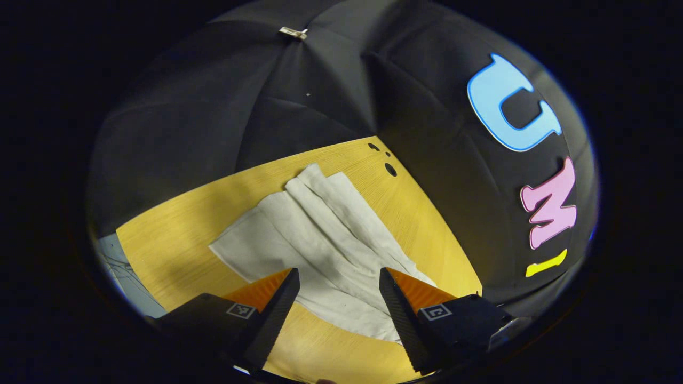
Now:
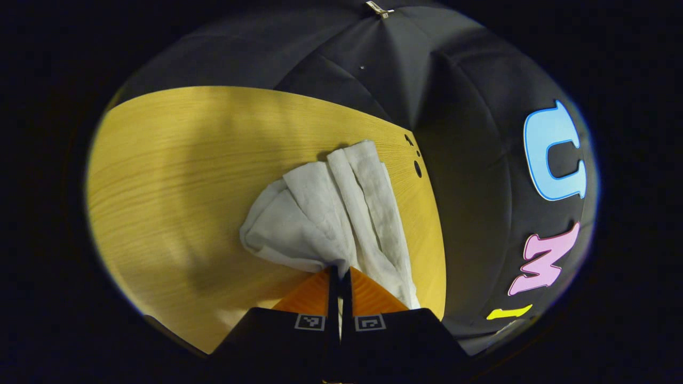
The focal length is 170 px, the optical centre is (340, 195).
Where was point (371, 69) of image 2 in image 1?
[316, 93]
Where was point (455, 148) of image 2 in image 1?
[419, 137]
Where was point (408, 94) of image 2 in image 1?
[358, 104]
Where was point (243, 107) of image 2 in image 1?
[229, 187]
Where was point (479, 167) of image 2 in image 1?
[447, 147]
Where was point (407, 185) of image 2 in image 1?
[383, 189]
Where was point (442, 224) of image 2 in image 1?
[438, 208]
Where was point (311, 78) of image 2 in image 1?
[269, 122]
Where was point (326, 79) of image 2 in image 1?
[282, 117]
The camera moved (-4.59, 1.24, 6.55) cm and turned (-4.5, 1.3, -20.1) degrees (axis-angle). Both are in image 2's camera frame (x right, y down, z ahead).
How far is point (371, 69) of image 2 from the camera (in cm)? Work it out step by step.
Same point in image 1: (316, 93)
Lens distortion: too large to triangulate
Depth: about 40.6 cm
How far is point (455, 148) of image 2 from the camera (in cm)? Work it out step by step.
Same point in image 1: (419, 137)
Lens distortion: too large to triangulate
Depth: about 45.1 cm
